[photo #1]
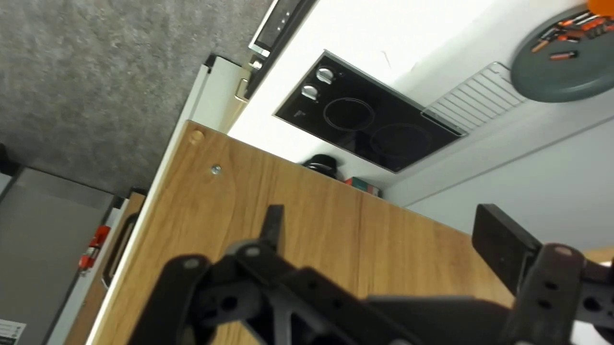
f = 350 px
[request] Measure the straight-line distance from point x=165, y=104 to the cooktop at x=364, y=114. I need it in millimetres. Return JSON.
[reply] {"result_mm": 1553}
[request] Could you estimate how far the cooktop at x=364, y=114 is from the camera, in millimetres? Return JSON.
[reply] {"result_mm": 1039}
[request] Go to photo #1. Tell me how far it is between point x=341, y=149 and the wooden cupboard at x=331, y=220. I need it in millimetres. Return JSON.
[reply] {"result_mm": 890}
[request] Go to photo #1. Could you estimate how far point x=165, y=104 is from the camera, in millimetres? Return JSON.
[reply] {"result_mm": 2164}
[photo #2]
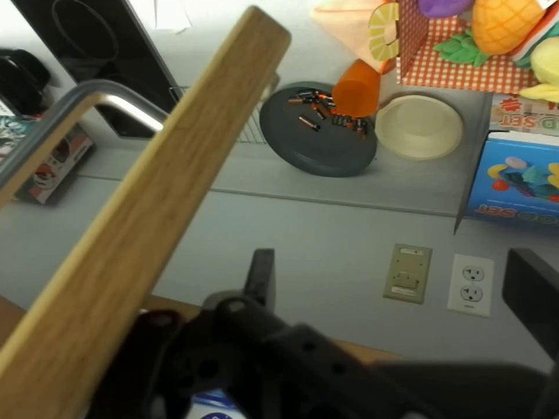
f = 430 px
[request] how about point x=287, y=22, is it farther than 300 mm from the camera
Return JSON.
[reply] {"result": true}
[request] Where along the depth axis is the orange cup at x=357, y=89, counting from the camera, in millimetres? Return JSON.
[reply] {"result_mm": 717}
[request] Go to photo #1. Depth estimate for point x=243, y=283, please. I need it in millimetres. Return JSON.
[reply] {"result_mm": 110}
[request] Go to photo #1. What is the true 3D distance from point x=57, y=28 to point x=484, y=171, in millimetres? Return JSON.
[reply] {"result_mm": 2058}
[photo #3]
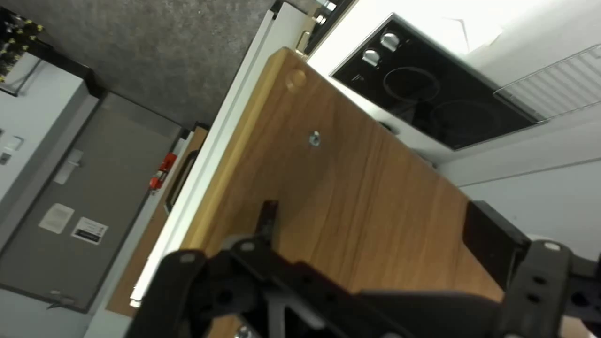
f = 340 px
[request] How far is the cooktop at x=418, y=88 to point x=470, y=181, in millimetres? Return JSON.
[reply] {"result_mm": 387}
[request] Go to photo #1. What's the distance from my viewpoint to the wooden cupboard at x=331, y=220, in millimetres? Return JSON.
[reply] {"result_mm": 331}
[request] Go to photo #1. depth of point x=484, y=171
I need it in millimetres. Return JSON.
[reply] {"result_mm": 1028}
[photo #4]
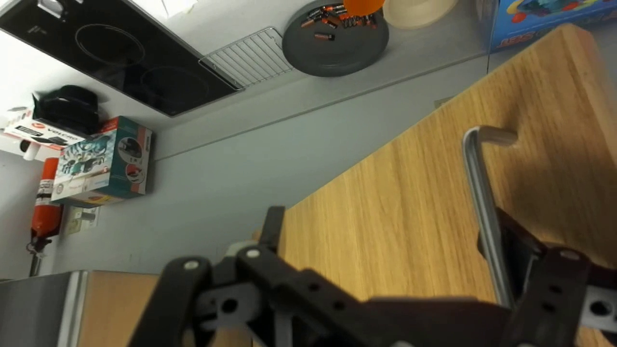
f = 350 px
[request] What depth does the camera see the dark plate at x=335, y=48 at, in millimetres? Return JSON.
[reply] {"result_mm": 902}
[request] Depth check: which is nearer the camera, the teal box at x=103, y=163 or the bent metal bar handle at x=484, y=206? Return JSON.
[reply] {"result": "bent metal bar handle"}
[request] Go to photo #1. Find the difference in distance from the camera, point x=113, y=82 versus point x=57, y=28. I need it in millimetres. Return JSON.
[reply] {"result_mm": 282}
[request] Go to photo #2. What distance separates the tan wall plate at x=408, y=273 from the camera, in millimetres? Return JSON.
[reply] {"result_mm": 798}
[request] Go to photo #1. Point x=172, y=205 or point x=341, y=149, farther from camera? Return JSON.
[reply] {"result": "point x=341, y=149"}
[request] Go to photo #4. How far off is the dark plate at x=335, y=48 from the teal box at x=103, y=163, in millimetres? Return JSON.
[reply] {"result_mm": 797}
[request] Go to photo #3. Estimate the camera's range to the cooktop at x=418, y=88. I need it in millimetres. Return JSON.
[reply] {"result_mm": 969}
